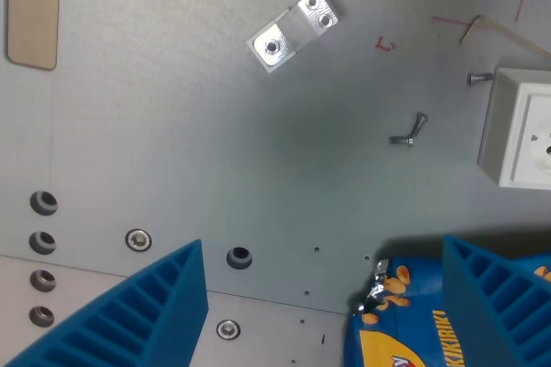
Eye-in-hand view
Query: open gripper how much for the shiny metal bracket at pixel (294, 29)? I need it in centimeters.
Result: 2.1cm
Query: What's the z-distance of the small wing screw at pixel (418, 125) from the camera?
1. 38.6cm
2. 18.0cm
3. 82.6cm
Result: 1
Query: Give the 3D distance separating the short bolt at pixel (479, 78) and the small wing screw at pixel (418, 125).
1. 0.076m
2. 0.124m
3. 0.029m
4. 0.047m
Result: 4
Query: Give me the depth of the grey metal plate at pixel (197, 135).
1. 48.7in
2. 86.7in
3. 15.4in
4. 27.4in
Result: 3
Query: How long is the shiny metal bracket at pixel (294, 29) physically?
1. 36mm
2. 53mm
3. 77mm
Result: 2
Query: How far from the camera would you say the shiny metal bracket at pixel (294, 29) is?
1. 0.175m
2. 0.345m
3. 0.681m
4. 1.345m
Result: 2
